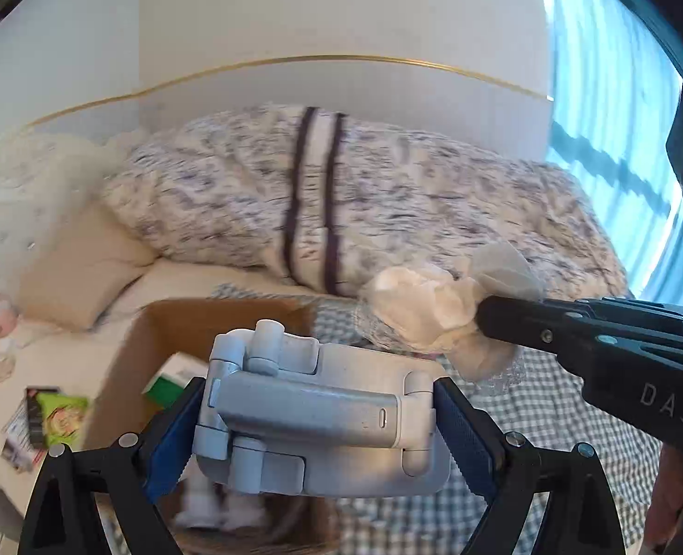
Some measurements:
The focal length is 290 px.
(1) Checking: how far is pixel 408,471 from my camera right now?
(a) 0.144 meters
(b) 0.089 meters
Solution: b
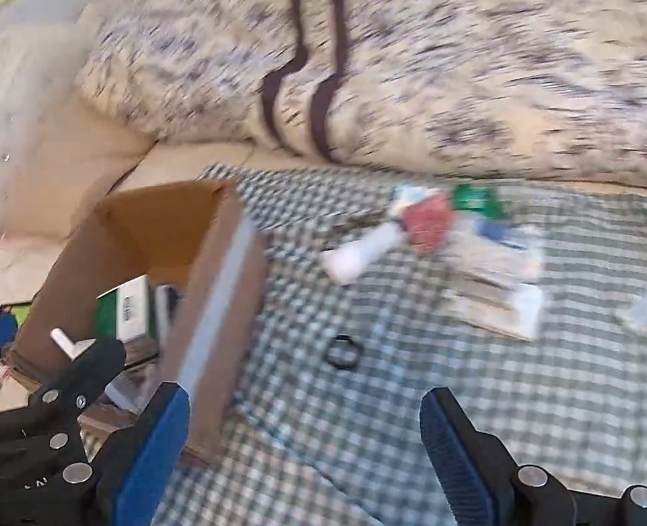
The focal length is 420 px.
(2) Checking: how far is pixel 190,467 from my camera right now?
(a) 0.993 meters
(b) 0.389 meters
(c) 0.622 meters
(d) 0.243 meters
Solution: b
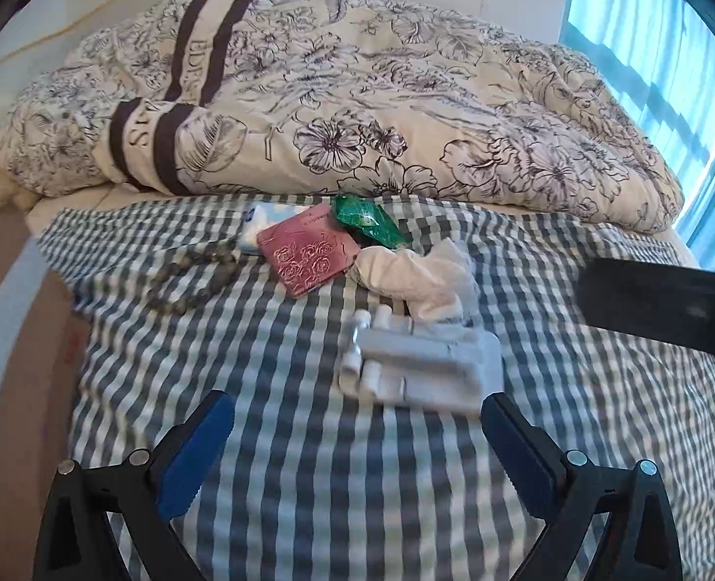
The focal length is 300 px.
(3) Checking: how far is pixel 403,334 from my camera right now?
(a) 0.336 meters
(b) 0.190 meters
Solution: b
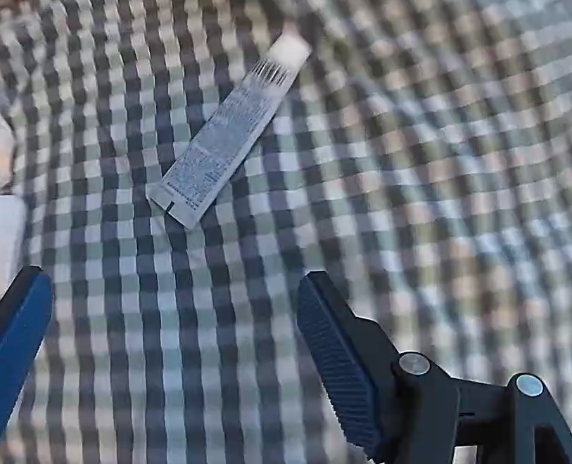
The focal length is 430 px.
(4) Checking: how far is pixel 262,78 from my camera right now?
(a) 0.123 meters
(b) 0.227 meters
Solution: b
